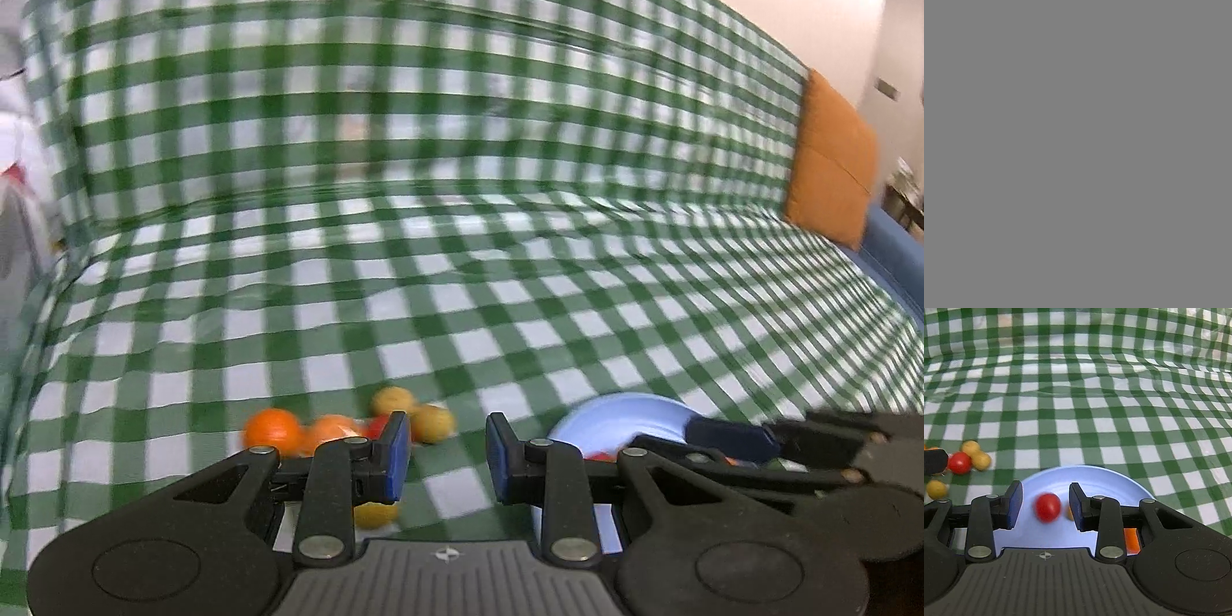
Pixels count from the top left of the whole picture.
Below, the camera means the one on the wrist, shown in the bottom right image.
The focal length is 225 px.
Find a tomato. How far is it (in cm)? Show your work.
Position in the image: (1047, 507)
Opposite edges: (1033, 508), (1061, 508)
Size in the image = 1061 - 1033 = 28 px
Physical size: about 3.1 cm
Depth = focal length * physical size / size in the image = 225 * 3.1 / 28 = 24.9 cm
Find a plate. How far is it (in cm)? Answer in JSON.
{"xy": [1108, 478], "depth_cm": 26.2}
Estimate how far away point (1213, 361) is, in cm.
51.1
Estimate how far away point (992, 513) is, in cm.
9.1
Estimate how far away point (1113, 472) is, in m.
0.259
